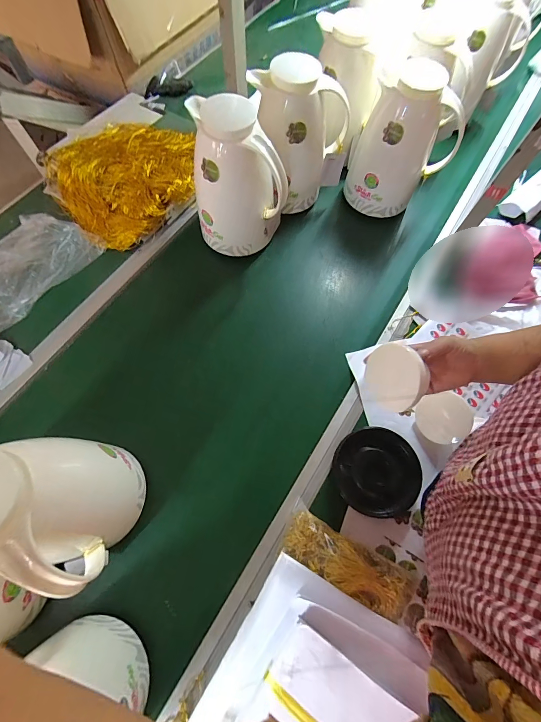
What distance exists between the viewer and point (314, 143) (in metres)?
0.711

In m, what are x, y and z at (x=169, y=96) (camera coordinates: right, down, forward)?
(-0.280, -0.733, 0.904)

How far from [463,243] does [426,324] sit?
223mm

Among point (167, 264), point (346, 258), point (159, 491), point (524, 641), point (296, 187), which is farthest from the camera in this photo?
point (296, 187)

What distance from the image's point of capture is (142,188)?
2.279 feet

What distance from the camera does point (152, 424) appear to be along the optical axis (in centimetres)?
60.7

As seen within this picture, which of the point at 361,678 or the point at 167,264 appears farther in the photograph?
the point at 167,264

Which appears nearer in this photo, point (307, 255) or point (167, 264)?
point (167, 264)

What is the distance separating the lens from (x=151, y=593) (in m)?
0.477

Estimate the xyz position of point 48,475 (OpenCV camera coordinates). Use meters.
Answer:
(-0.259, 0.133, 0.372)

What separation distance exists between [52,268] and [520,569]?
2.720 ft

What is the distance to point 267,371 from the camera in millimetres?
656

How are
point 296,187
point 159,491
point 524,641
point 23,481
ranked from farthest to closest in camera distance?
1. point 296,187
2. point 159,491
3. point 23,481
4. point 524,641

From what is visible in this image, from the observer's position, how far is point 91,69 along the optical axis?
2.877ft

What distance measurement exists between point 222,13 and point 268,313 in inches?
22.12

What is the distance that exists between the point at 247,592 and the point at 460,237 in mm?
814

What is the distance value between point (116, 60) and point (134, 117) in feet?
0.466

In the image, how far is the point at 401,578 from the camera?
17.10 inches

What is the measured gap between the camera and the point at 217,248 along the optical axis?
2.332ft

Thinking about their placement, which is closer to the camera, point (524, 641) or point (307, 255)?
point (524, 641)

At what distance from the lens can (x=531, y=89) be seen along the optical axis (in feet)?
3.348

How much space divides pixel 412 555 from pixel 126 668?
1.388 feet

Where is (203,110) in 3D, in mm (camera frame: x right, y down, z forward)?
(-113, -427, 555)
